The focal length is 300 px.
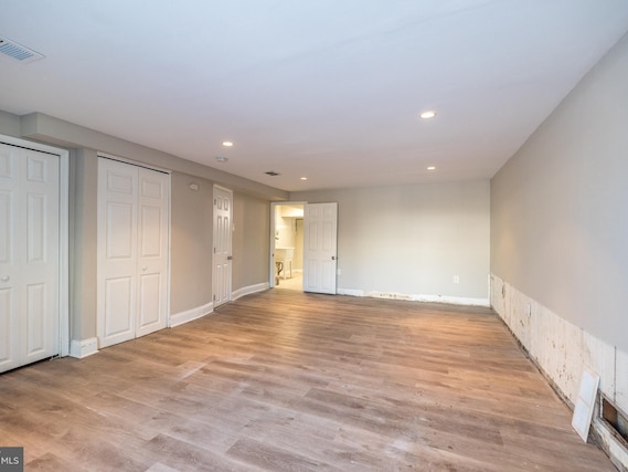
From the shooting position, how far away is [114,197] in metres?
3.48

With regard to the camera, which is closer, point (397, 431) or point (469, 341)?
point (397, 431)

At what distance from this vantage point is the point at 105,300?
3419 mm

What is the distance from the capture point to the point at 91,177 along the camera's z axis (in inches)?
127

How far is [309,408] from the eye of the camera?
7.68ft

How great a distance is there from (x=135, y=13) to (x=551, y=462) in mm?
3350

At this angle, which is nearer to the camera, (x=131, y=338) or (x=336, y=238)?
(x=131, y=338)

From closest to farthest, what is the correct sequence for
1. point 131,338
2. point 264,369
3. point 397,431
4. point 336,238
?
point 397,431 < point 264,369 < point 131,338 < point 336,238

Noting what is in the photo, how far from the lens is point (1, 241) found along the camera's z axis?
2.67 meters

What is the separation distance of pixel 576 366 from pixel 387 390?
1385 mm

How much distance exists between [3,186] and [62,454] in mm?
2431

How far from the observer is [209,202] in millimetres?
5026

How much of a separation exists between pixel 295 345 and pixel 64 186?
313 cm

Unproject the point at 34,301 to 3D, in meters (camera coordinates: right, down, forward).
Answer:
(-2.81, 0.66, 2.92)

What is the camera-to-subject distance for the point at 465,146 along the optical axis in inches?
146

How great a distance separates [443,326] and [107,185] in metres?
4.84

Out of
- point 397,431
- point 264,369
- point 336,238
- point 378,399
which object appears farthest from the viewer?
point 336,238

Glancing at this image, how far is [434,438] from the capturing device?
204cm

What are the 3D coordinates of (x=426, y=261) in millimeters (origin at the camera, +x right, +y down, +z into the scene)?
(2270, 516, 6280)

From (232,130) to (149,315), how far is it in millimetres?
2691

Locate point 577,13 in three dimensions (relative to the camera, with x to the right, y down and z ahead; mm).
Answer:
(1291, -1090, 1554)

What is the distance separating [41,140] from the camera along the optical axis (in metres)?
2.87

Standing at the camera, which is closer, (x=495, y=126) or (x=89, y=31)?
(x=89, y=31)
